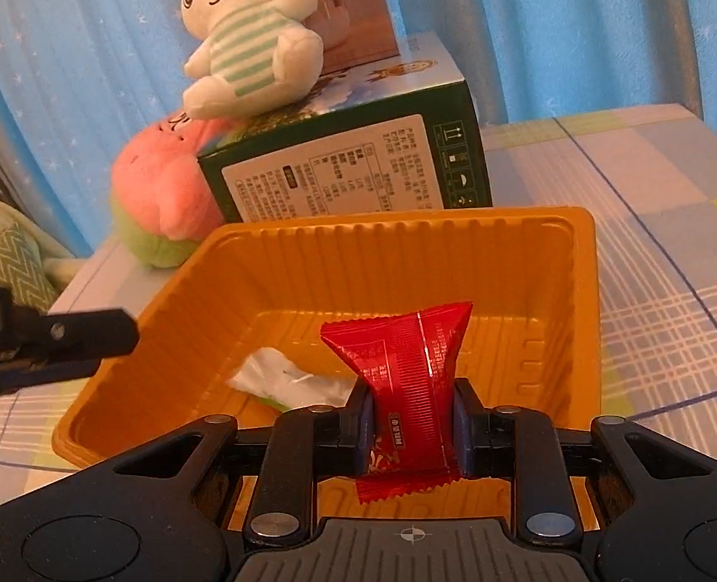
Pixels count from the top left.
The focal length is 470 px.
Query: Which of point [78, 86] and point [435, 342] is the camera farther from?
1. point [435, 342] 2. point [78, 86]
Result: 2. point [78, 86]
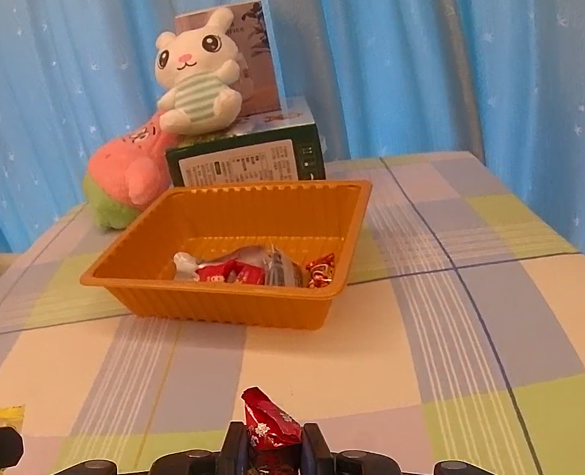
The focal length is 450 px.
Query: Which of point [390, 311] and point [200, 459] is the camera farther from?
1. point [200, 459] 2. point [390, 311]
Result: 2. point [390, 311]
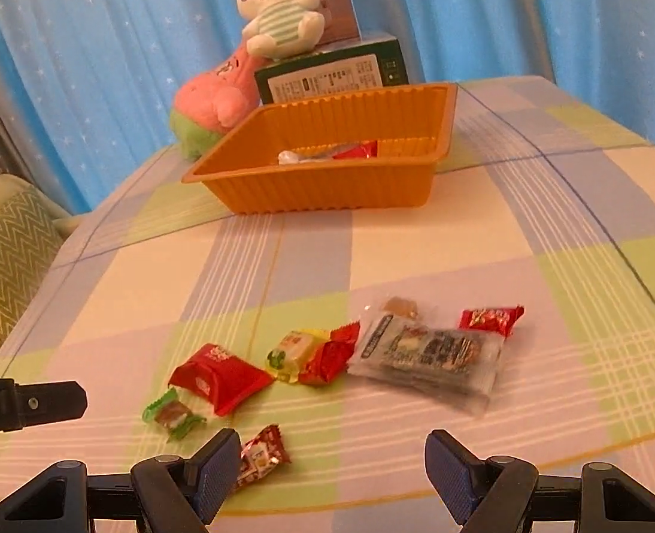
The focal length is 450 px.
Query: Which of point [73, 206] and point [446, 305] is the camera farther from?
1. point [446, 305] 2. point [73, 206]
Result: 2. point [73, 206]
